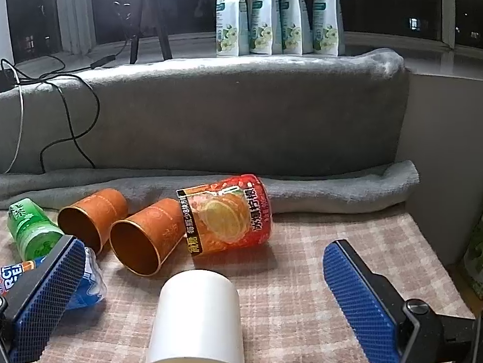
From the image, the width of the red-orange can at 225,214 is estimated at 91 mm.
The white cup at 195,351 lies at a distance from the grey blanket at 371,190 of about 316 mm.
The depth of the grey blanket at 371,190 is 365 mm.
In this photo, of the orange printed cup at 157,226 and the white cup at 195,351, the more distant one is the orange printed cup.
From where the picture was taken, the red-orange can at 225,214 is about 315 mm away.
